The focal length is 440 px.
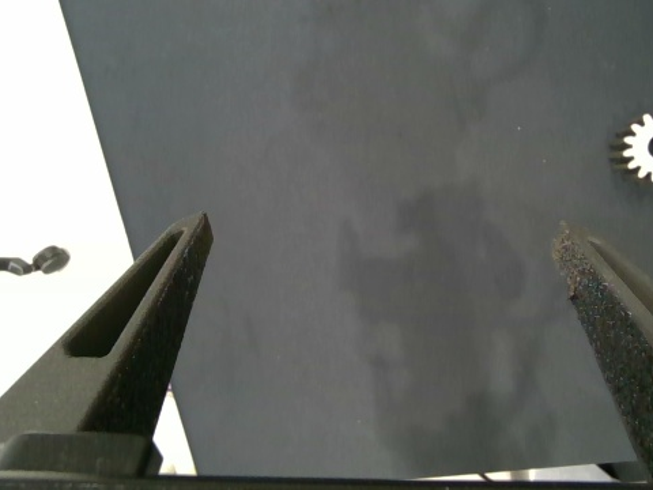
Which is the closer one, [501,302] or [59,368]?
[59,368]

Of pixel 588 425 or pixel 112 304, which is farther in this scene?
pixel 588 425

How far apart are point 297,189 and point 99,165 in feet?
0.573

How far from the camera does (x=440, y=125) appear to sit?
30.9 cm

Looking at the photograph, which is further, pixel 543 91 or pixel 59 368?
pixel 543 91

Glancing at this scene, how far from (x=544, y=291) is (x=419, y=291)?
89 millimetres

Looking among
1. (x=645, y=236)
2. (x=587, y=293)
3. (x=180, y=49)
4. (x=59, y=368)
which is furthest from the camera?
(x=180, y=49)

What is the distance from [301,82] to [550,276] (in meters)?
0.229

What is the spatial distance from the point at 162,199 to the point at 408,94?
21.4 cm

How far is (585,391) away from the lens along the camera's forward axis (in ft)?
1.020

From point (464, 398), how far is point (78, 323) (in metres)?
0.311

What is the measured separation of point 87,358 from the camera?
7.7 centimetres

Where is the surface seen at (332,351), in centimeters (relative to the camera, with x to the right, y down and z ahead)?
(0.6, 8.6, 35.6)

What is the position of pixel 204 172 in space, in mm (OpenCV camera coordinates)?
(-97, -58, 357)

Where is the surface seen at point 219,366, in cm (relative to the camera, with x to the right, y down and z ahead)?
(-9.1, 10.5, 38.3)

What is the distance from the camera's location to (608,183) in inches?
11.28

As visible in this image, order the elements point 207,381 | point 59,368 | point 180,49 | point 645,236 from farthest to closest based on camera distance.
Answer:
1. point 207,381
2. point 180,49
3. point 645,236
4. point 59,368

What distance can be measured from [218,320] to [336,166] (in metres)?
0.164

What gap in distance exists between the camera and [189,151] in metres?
0.357

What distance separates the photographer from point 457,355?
1.087ft

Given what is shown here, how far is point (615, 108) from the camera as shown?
279 mm

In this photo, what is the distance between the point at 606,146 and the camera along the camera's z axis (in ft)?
0.931

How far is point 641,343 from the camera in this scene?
0.082 metres
